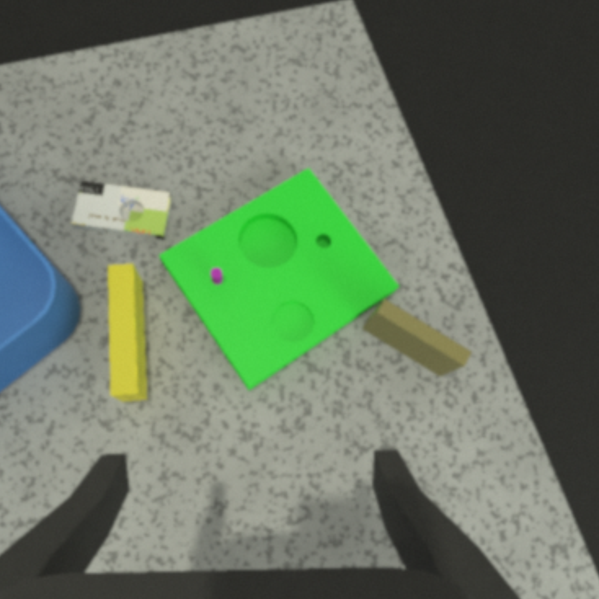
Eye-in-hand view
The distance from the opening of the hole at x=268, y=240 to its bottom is 0.011 m.
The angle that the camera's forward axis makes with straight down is 18°.
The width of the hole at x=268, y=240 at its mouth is 0.049 m.
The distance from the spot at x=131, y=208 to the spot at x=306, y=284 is 0.165 m.
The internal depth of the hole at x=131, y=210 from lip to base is 0.008 m.
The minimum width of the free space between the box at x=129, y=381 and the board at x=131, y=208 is 0.039 m.
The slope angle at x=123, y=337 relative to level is 0°.
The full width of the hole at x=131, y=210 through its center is 0.020 m.
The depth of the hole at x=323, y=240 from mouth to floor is 0.012 m.
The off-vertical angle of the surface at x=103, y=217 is 89°.
